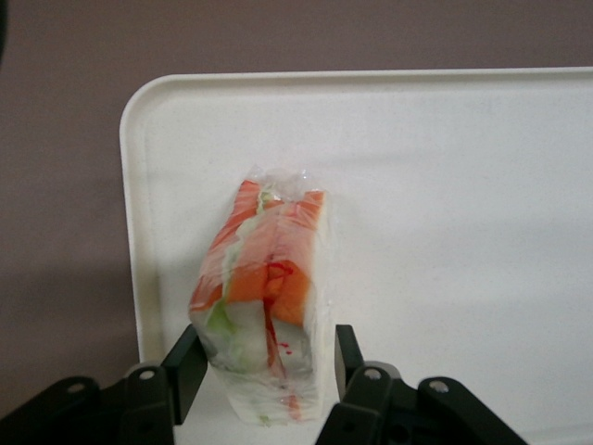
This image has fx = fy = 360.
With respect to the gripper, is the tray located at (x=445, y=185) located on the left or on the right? right
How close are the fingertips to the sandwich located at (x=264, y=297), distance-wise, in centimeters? 5.7
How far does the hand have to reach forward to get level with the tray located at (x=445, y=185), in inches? 3.3
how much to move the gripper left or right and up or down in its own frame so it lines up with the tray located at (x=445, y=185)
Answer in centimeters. right: 10.9; up: 6.7
